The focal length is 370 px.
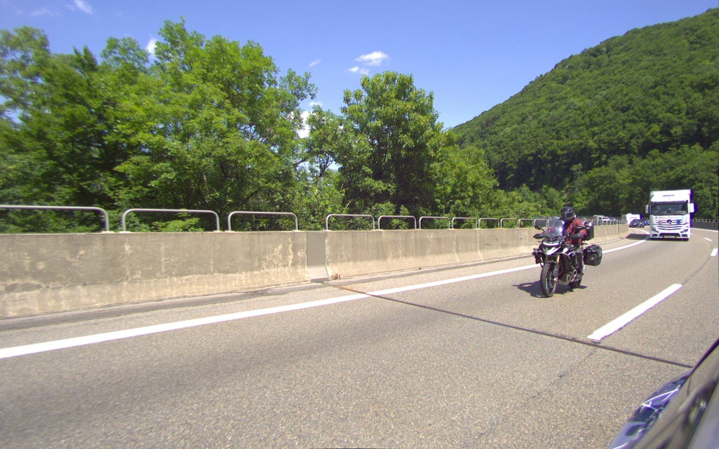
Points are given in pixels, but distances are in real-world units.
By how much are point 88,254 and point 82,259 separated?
113mm

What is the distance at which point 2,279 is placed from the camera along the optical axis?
5.39 m

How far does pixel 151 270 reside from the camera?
6624 millimetres

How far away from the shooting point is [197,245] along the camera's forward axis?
23.5 feet

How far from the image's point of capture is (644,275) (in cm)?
1001

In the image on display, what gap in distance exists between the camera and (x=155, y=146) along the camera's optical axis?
12.4 metres

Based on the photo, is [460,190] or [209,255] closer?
[209,255]

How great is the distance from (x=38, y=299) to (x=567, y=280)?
945cm

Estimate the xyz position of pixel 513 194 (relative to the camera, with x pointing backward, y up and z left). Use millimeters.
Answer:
(-30130, 1979, -12859)

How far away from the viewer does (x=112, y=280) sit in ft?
20.4

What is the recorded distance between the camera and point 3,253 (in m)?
5.40

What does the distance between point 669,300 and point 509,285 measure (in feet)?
9.21

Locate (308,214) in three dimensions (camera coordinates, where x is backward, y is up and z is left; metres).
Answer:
(-14.44, 0.23, 1.78)

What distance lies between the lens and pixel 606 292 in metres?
7.62

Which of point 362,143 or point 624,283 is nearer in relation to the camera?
point 624,283

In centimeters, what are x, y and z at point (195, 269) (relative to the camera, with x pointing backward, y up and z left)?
(-709, -91, 304)

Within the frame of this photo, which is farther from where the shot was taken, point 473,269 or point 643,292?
point 473,269

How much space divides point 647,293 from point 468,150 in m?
21.2

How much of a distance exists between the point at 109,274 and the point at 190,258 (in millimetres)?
1298

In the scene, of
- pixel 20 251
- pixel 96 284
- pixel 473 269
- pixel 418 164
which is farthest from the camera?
pixel 418 164

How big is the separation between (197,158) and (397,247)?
7.09 meters

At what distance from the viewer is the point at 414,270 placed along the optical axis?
1080cm

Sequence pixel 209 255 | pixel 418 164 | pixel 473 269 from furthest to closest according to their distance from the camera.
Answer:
pixel 418 164
pixel 473 269
pixel 209 255
